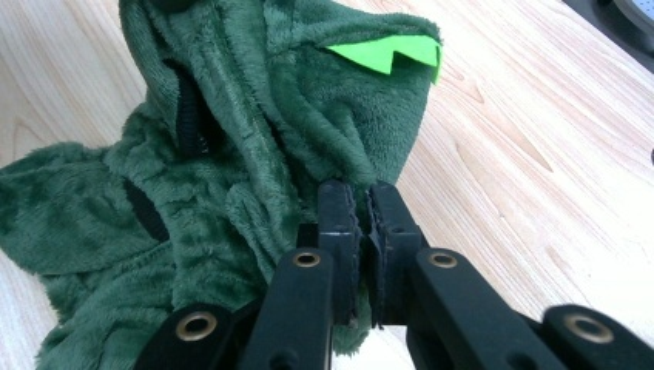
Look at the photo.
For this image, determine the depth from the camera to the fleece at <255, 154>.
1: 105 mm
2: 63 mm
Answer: 1: 105 mm
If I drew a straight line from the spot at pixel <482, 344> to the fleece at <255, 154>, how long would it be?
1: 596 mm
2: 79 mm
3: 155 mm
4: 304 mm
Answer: 2: 79 mm
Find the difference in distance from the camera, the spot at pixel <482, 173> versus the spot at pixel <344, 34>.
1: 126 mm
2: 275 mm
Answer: 1: 126 mm
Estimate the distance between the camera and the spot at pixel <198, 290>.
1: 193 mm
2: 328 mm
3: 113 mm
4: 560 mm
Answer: 3: 113 mm
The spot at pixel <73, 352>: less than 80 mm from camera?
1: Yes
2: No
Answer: 2: No
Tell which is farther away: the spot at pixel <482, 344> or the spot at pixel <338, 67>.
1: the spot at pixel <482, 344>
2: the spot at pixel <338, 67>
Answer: 2: the spot at pixel <338, 67>
